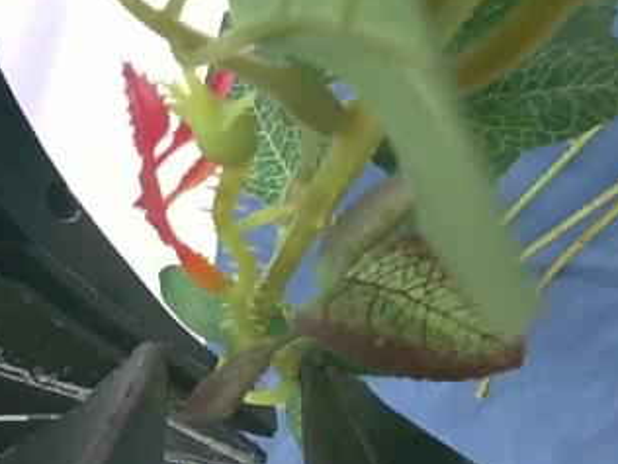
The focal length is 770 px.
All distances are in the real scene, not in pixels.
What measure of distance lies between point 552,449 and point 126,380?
36.9cm

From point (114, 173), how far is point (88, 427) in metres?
0.647

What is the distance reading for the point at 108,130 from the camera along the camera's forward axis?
0.731 meters

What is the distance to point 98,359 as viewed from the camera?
15.8 centimetres

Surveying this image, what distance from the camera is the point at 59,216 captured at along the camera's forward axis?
6.38 inches

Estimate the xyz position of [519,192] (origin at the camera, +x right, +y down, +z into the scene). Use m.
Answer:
(0.122, -0.022, 0.462)

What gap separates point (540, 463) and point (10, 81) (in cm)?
68.5

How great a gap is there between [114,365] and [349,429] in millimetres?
78

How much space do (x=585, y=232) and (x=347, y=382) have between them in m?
0.348

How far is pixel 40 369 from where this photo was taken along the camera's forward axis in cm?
14.9

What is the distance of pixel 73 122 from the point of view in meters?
0.774

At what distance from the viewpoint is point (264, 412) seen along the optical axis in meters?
0.183

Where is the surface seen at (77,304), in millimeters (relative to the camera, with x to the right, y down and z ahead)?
(-50, 16, 161)

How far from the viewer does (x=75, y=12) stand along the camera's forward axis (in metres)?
0.788

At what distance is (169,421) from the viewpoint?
16.9cm

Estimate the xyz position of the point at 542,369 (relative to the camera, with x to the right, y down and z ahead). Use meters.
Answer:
(0.131, 0.078, 0.442)

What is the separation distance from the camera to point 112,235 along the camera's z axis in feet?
2.329
